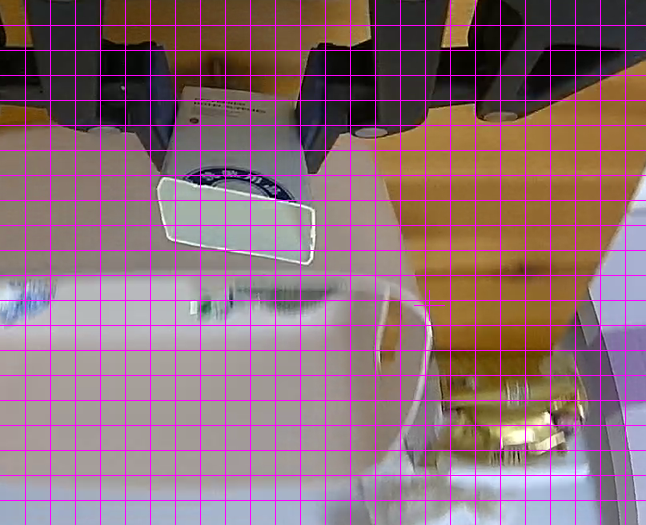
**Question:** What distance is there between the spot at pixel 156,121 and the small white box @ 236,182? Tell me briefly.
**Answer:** 2.0 centimetres or so.

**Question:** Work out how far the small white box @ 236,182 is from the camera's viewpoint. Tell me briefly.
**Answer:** 11.8 centimetres, roughly.

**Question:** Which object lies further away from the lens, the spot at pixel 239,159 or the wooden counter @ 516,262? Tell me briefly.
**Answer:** The farther one is the wooden counter @ 516,262.

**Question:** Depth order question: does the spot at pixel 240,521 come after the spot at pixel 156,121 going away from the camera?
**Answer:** Yes.

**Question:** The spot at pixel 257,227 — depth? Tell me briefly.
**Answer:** 12.4 centimetres from the camera.

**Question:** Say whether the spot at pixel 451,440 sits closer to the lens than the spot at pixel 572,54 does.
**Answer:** No.

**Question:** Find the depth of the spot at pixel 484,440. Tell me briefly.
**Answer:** Roughly 46.0 centimetres.

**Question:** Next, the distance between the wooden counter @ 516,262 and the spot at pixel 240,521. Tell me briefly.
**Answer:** They're about 41.9 centimetres apart.

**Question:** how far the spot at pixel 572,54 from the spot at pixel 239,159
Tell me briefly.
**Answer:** Approximately 6.9 centimetres.

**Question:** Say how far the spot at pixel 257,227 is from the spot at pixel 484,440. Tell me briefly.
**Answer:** That's roughly 39.5 centimetres.

